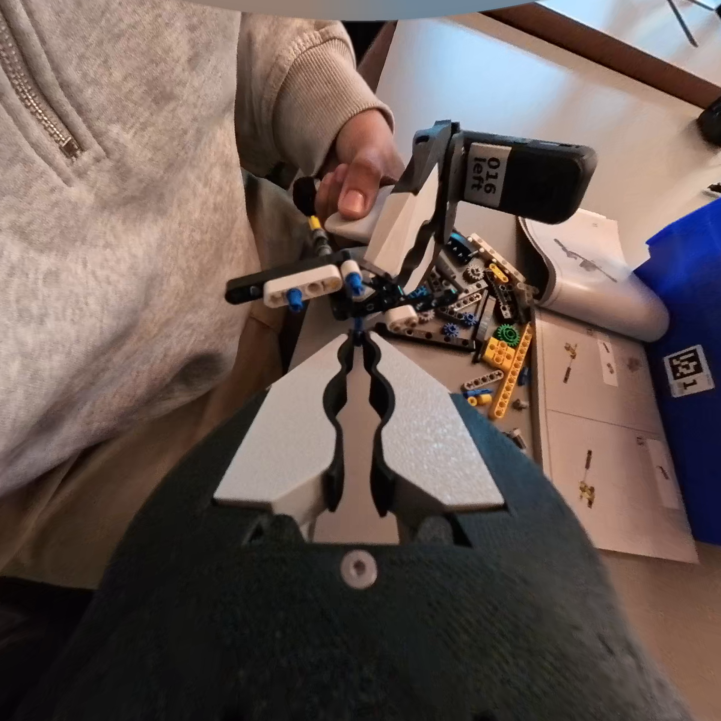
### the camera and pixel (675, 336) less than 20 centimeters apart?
No.

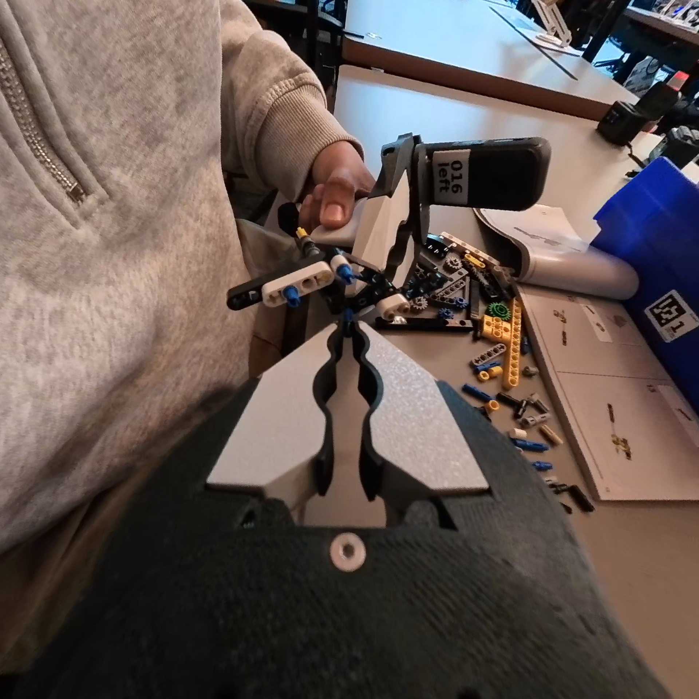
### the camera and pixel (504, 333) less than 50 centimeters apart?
Yes.

